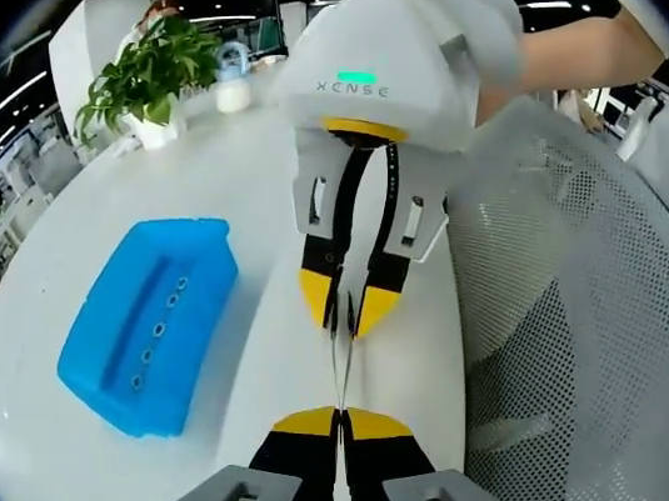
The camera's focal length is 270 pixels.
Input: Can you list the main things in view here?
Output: There are two grippers, a blue tray holding a row of small rings, a leafy potted plant, a white table and some grey mesh.
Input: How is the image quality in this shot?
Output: It's brightly lit but rather soft, with strong wide-angle distortion that curves the scene.
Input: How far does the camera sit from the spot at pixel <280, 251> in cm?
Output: 24.4 centimeters
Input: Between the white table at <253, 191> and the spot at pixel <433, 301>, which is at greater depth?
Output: The white table at <253, 191>
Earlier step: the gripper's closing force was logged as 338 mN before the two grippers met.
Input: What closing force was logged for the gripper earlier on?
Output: 338 mN
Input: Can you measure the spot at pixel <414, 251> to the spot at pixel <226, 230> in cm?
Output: 14.4 centimeters
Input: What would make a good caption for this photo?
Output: Two grippers with yellow-and-black fingertips meet over a white table, holding something thin between them.
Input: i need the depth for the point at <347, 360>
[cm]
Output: 17.0 centimeters
